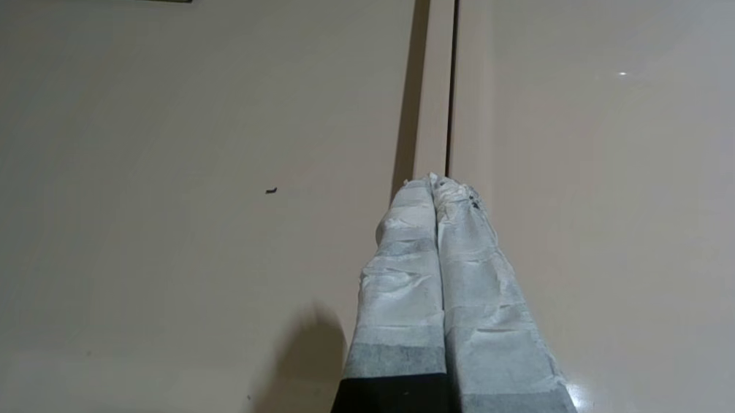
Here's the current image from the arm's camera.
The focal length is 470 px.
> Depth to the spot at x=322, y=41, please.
30.6 centimetres
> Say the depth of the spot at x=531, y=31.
30.4 centimetres
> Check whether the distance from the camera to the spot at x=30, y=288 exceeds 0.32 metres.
no
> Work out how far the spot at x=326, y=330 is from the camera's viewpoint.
21.0 centimetres
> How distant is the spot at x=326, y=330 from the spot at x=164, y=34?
23.1 centimetres
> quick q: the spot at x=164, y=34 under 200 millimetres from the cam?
no
